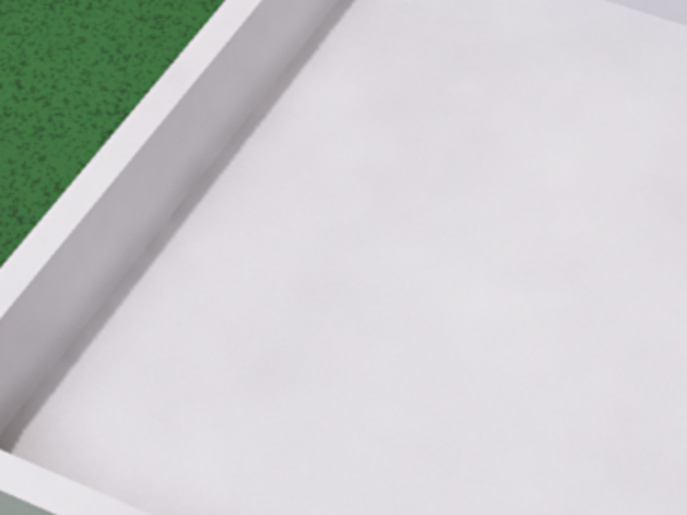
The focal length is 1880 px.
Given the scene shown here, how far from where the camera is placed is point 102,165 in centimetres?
43.0

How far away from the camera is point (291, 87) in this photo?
0.488m

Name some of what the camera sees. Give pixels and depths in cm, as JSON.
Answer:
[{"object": "tray", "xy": [537, 323], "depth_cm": 43.4}]

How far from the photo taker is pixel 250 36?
18.36 inches

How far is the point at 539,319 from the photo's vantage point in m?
0.435

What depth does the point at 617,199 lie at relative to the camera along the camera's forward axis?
1.504 ft

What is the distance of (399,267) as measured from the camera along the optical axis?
1.466 ft

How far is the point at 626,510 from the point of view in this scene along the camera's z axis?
0.400m
